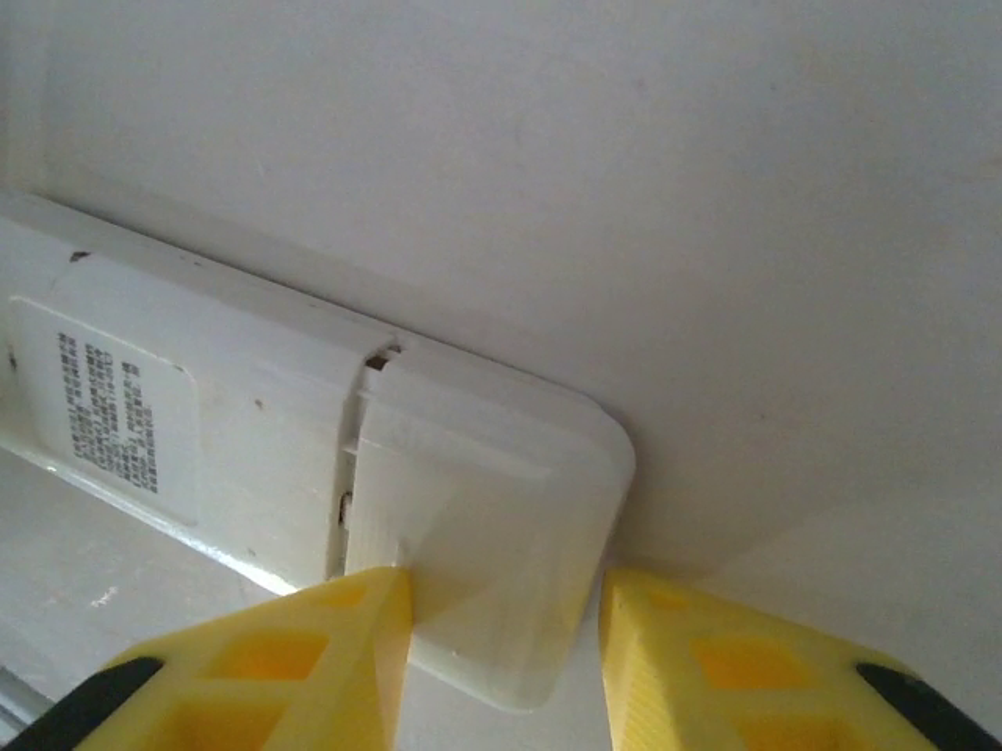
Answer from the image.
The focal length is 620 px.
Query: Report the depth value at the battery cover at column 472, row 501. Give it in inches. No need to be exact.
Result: Roughly 3in
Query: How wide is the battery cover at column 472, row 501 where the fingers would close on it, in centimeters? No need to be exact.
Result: Roughly 4cm
